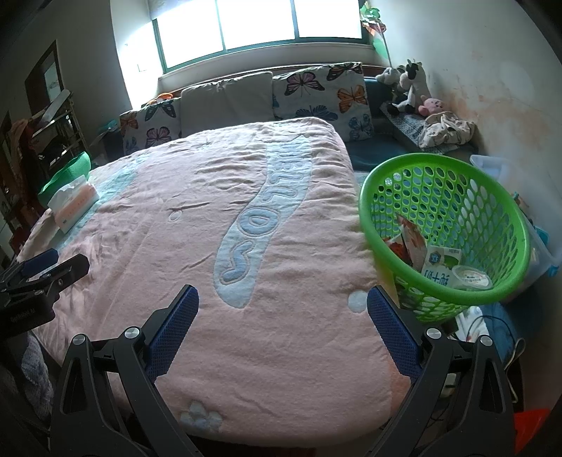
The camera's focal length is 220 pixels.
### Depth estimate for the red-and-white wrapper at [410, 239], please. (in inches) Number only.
12.8

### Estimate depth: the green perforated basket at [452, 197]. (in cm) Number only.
30.9

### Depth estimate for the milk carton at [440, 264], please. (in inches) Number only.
10.5

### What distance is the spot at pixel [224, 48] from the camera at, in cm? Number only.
151.4

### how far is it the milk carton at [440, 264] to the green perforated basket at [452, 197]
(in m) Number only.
0.140

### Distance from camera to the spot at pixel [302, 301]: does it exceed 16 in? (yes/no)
no

